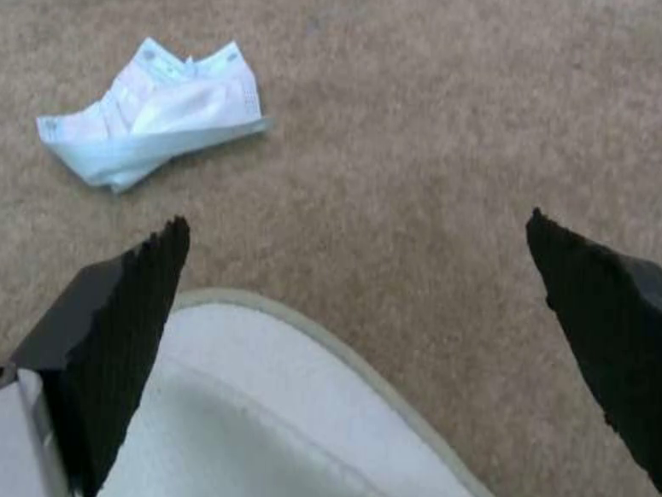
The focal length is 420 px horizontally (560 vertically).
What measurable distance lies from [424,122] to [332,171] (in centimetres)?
6.7

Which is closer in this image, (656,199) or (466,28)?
(656,199)

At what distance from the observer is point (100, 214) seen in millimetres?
237

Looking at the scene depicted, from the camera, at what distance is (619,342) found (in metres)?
0.091

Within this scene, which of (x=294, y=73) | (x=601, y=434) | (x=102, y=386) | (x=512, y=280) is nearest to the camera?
(x=102, y=386)

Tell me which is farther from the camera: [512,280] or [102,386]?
[512,280]

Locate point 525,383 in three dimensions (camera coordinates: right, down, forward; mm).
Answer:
(87, 45, 188)

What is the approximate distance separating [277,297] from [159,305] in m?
0.107

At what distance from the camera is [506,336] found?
0.199 meters

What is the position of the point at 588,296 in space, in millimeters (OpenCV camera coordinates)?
(61, 9, 100)

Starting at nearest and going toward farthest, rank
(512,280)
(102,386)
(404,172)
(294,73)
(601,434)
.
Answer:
(102,386) → (601,434) → (512,280) → (404,172) → (294,73)

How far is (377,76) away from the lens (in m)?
0.293

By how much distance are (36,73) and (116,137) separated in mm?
121

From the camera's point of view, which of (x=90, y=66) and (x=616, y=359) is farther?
(x=90, y=66)

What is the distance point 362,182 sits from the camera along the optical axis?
0.246 meters

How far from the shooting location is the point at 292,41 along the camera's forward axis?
31.5cm

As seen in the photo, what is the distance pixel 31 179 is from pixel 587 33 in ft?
1.275

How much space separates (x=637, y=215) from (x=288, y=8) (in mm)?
267

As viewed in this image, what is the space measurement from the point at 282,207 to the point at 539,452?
6.06 inches

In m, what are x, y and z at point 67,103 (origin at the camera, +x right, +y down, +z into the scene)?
(-0.184, -0.076, 0.284)

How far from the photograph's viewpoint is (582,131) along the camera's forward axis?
0.857ft

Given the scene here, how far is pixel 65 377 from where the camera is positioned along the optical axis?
0.069m

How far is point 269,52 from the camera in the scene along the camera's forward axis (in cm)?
30.8
